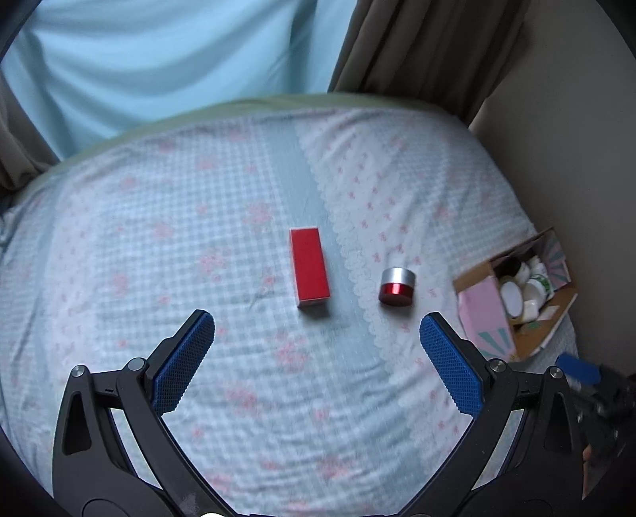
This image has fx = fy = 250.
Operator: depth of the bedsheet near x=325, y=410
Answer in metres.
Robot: 0.272 metres
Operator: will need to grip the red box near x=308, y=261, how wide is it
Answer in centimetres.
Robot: 4.2 centimetres
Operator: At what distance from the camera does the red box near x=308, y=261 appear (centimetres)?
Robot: 32.6 centimetres
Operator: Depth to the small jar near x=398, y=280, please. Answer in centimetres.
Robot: 32.8 centimetres
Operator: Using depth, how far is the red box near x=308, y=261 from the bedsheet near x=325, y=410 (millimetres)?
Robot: 206 millimetres
